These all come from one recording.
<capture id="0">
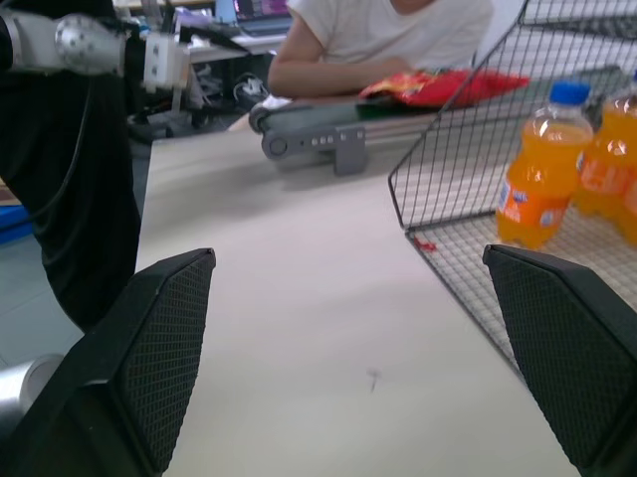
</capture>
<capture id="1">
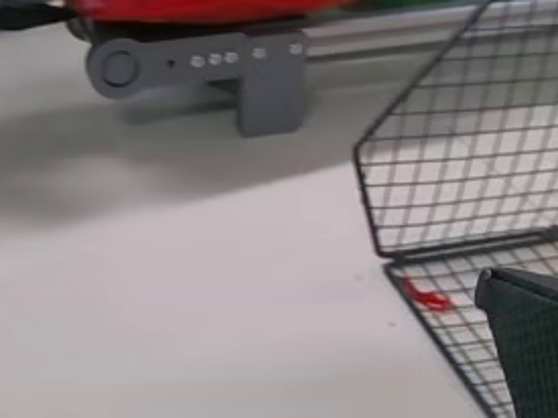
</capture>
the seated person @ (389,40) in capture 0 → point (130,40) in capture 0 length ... 623 mm
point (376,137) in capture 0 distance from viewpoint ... 528 mm
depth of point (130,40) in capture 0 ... 417 mm
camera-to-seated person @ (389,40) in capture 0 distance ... 869 mm
